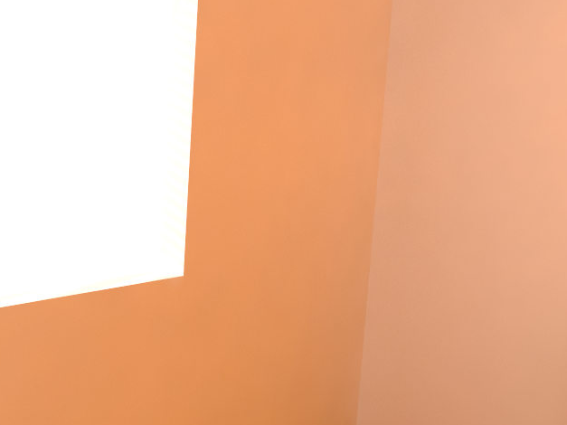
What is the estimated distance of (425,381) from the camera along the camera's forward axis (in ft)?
10.7

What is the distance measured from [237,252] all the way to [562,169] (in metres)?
1.22

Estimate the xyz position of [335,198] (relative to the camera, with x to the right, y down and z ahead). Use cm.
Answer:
(20, -5, 310)

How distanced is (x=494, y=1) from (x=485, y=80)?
29 centimetres

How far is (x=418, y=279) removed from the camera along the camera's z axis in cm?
326

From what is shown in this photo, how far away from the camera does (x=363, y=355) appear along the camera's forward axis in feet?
11.3

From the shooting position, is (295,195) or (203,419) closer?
(203,419)

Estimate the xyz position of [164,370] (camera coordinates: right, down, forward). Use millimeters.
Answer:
(-364, 482, 2450)

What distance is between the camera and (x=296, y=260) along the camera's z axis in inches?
116

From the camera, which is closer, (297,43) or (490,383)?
(297,43)

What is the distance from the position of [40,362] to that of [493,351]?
5.78 ft

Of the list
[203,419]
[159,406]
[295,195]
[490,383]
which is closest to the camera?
[159,406]

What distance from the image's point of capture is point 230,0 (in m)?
2.48

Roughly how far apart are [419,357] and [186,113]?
1500mm

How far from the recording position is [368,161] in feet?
10.7

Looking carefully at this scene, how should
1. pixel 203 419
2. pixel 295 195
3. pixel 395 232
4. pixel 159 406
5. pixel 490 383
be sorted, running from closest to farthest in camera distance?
pixel 159 406 → pixel 203 419 → pixel 295 195 → pixel 490 383 → pixel 395 232

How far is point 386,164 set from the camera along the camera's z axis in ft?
10.9

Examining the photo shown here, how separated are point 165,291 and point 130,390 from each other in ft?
1.00

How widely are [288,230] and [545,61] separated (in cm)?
112

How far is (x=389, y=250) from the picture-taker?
3330 mm

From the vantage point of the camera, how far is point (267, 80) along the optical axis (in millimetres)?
2673

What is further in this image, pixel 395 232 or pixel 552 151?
pixel 395 232

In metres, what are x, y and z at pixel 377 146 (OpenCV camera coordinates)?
(0.39, -0.27, 3.31)
